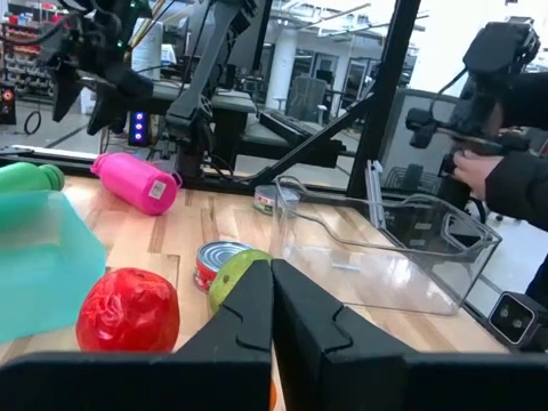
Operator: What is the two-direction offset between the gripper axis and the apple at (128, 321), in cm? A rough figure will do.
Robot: left by 9 centimeters; down by 11 centimeters
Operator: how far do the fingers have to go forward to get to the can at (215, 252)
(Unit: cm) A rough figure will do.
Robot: about 30 centimeters
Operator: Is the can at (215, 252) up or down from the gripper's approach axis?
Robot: down
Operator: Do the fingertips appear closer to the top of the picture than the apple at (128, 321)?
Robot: yes
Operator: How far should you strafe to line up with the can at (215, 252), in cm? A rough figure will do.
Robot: left by 4 centimeters
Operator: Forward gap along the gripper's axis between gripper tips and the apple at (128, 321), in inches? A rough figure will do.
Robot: about 5 inches
